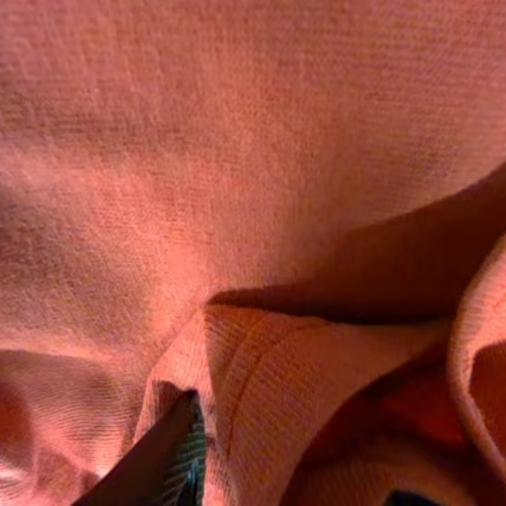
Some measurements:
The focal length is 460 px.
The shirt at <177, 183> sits 51 millimetres from the gripper's fingertips.
